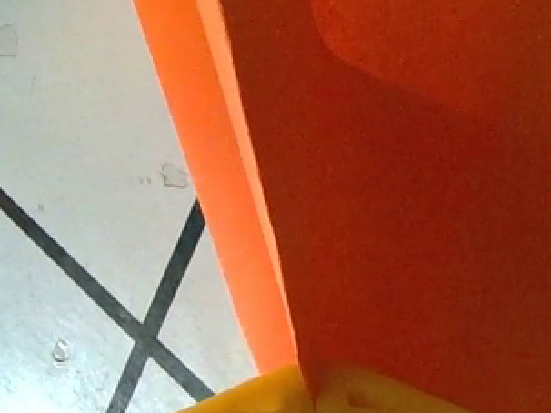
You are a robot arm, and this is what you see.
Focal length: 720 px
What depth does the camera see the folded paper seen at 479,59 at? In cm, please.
The folded paper seen at 479,59 sits about 9.2 cm away.
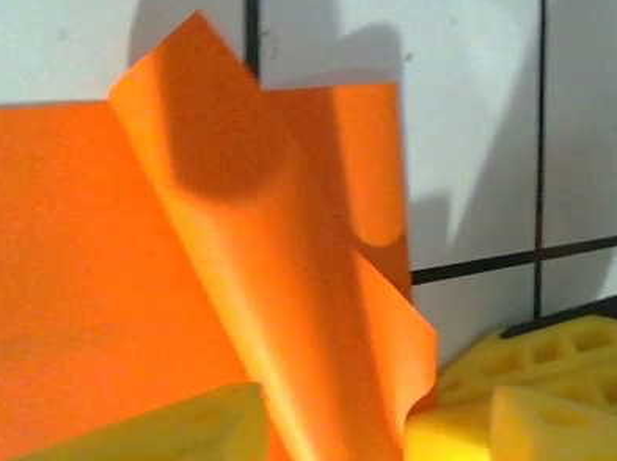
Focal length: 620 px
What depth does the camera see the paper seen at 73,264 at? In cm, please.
The paper seen at 73,264 sits about 11.6 cm away.
